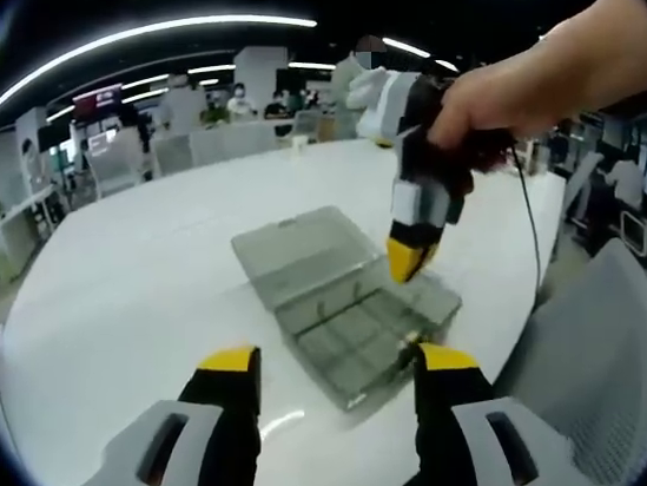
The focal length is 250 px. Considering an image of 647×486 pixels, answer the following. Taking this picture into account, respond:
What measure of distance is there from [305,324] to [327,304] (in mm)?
33

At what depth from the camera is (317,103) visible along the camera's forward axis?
362.2 centimetres

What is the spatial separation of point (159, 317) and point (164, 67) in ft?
16.96

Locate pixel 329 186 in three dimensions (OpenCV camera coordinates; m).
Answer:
(0.016, -0.154, 0.680)

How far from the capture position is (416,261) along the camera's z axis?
206mm

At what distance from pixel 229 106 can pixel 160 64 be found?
2.27 meters

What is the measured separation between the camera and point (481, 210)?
54.0cm

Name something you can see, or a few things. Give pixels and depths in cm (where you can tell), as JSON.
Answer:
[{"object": "grey mesh chair", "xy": [616, 356]}, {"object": "white table", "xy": [134, 273], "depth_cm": 35.3}]

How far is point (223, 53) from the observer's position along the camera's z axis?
10.995ft

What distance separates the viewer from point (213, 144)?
1.05m

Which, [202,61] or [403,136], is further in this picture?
[202,61]

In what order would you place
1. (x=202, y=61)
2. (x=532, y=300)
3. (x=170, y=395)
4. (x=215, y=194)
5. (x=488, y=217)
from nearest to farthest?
(x=170, y=395) < (x=532, y=300) < (x=488, y=217) < (x=215, y=194) < (x=202, y=61)

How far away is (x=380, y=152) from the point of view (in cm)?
111.6

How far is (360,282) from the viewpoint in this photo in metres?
0.30

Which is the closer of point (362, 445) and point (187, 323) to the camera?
point (362, 445)

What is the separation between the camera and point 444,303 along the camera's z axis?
249mm

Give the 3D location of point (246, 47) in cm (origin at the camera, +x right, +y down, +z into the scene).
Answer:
(-145.3, -355.8, 340.1)

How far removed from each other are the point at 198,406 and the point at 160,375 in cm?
21.9
